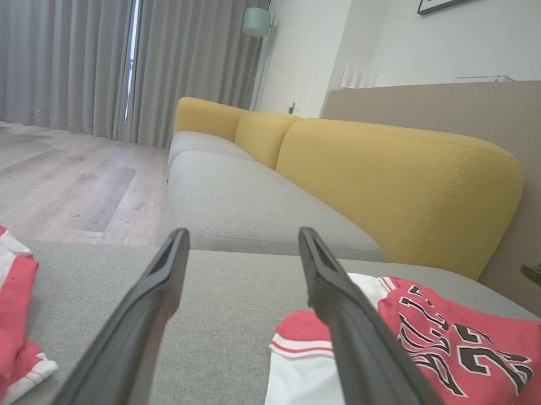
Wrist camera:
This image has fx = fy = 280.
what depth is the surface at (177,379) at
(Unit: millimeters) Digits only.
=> 200
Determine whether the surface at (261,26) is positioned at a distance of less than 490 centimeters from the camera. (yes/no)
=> Yes
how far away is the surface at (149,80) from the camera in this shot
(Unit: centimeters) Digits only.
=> 312.1
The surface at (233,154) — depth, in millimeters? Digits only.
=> 1734
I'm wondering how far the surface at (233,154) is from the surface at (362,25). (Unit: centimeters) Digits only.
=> 117.0
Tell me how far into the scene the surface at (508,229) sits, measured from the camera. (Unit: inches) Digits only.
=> 33.5
